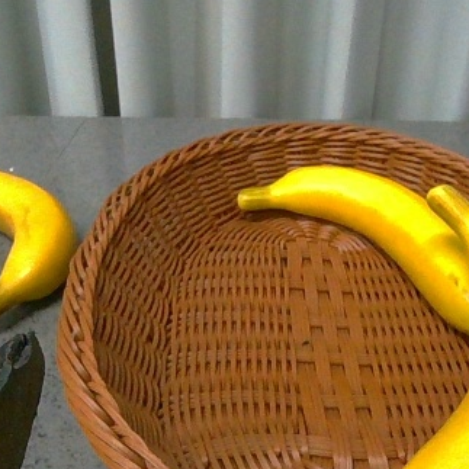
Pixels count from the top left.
fingertip approach offset of the banana seen at (2, 201): 11 inches
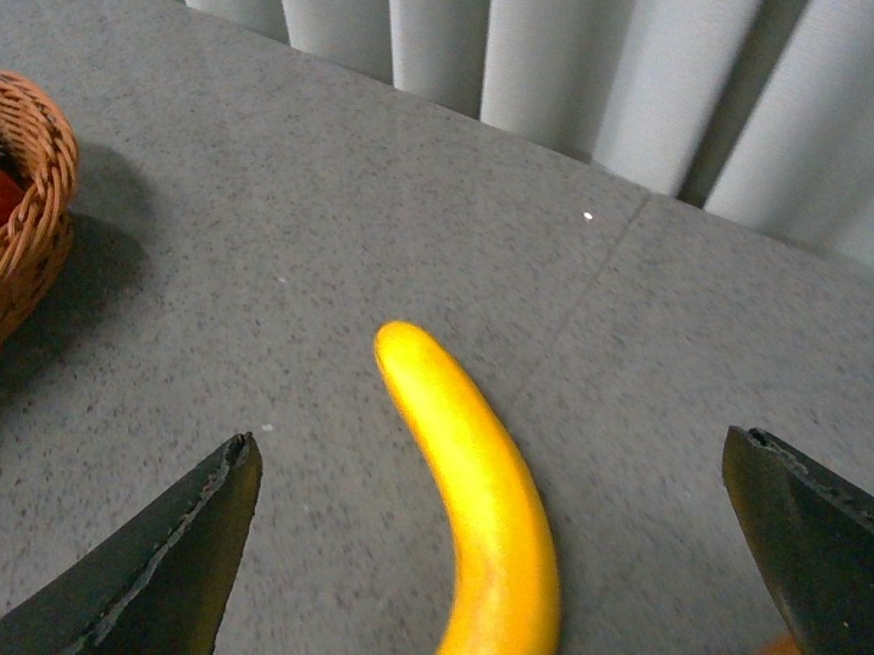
fingertip approach offset of the banana seen at (506, 596): 2 inches
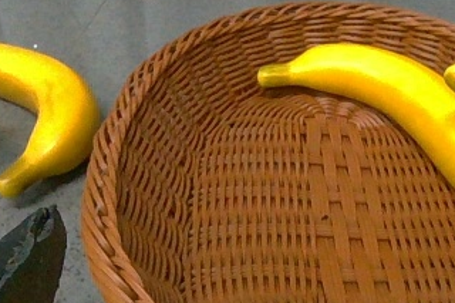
fingertip approach offset of the banana seen at (27, 77): 11 inches
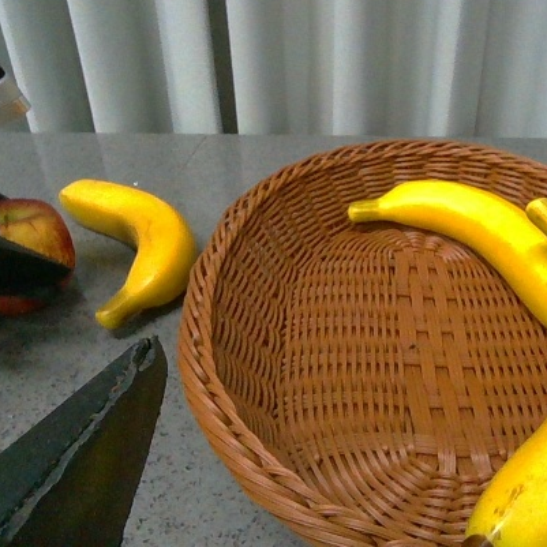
fingertip approach offset of the banana seen at (137, 218): 10 inches
